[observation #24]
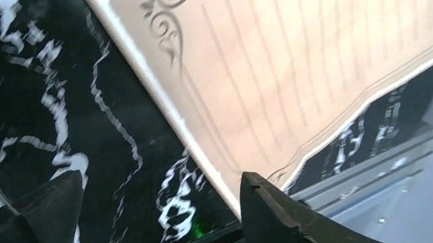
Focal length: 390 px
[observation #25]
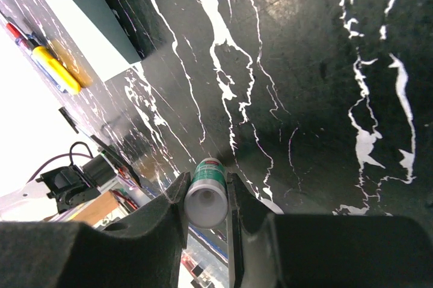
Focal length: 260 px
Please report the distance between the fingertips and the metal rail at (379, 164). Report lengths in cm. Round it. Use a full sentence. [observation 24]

The metal rail at (379, 164) is located 31 cm from the end effector's fingertips.

